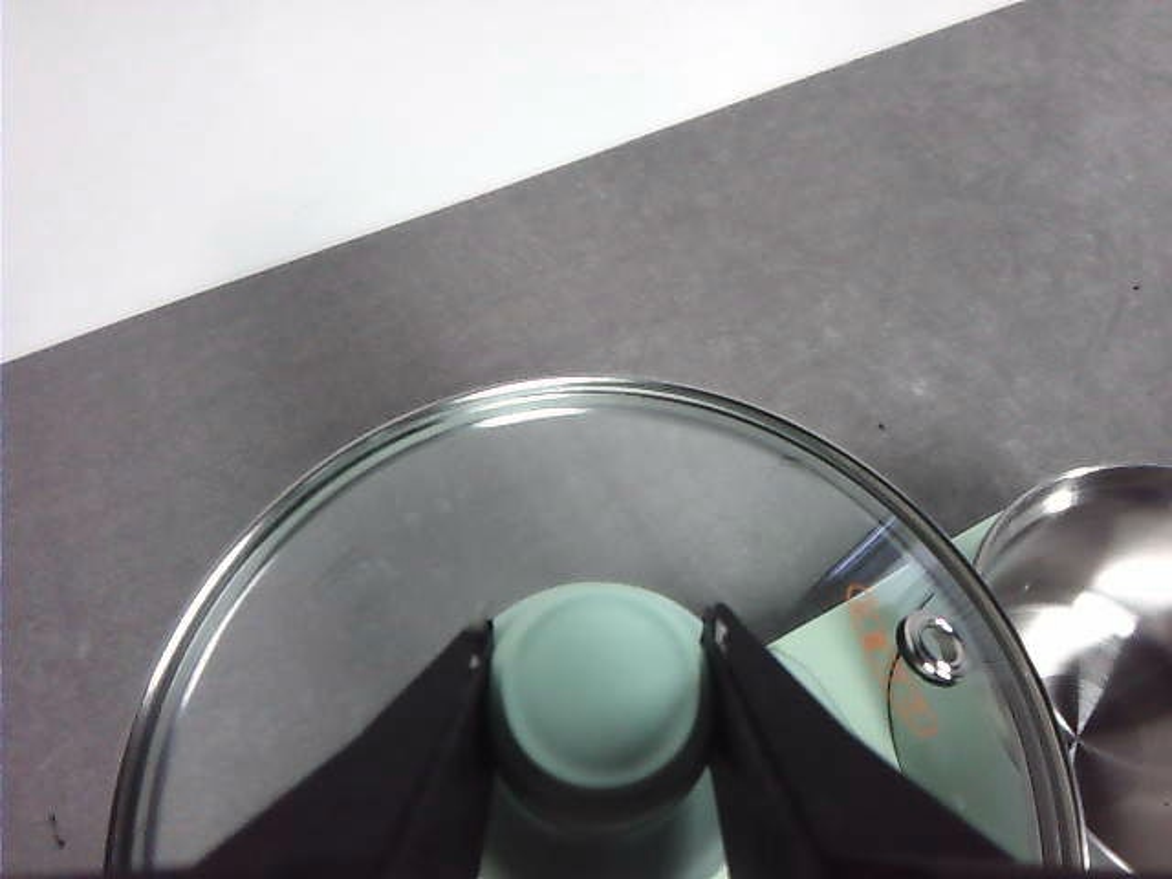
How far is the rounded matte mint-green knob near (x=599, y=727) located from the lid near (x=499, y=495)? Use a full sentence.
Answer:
The Euclidean distance from the rounded matte mint-green knob near (x=599, y=727) to the lid near (x=499, y=495) measures 7.6 cm.
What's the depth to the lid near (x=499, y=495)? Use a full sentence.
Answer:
The estimated depth of the lid near (x=499, y=495) from the camera is 16.8 cm.
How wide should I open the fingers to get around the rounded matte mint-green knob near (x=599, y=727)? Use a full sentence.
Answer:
The rounded matte mint-green knob near (x=599, y=727) is roughly 2.6 cm across.
